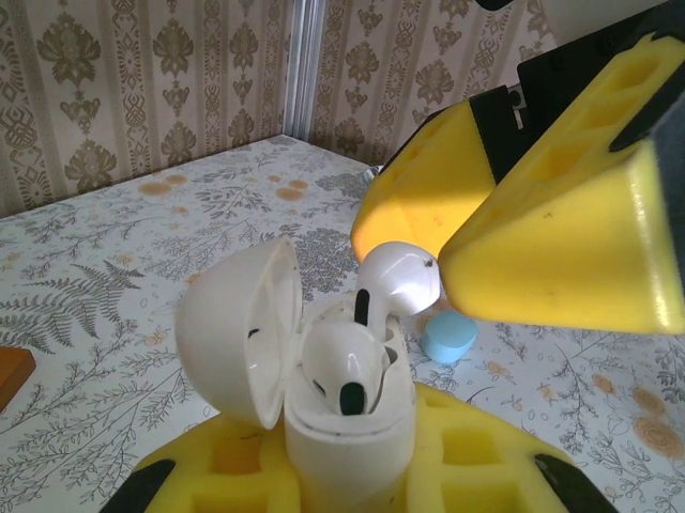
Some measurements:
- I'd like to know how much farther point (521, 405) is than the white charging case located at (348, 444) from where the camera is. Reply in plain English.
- By about 29.6 centimeters.
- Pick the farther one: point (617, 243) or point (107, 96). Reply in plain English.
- Point (107, 96).
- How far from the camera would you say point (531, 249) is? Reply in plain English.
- Around 7.2 centimeters.
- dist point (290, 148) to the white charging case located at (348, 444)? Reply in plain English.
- It comes to 76.1 centimeters.
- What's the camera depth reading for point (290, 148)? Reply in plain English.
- Looks like 77.4 centimeters.
